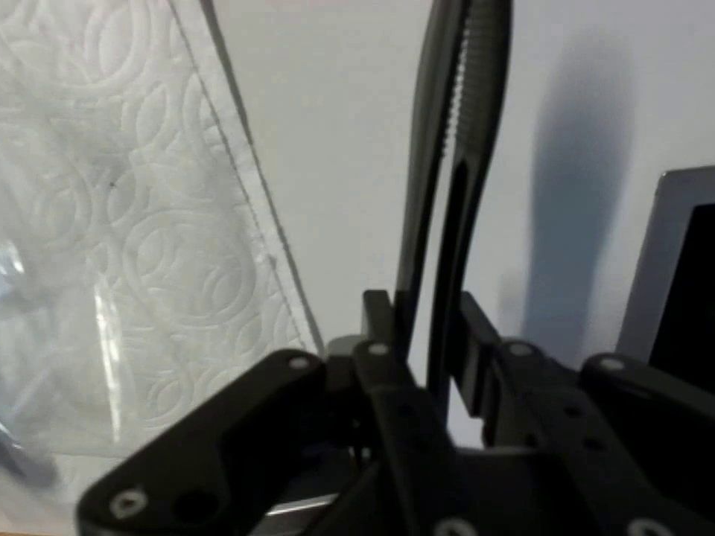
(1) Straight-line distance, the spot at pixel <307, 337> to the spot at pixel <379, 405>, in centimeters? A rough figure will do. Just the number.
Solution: 17
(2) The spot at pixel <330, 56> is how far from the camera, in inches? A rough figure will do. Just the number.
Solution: 8
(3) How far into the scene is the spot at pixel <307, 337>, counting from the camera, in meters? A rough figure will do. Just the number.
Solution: 0.26
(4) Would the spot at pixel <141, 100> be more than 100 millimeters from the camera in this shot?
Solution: Yes.
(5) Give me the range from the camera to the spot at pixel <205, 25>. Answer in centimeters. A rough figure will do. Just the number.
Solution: 19
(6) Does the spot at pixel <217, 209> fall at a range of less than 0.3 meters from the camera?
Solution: Yes.
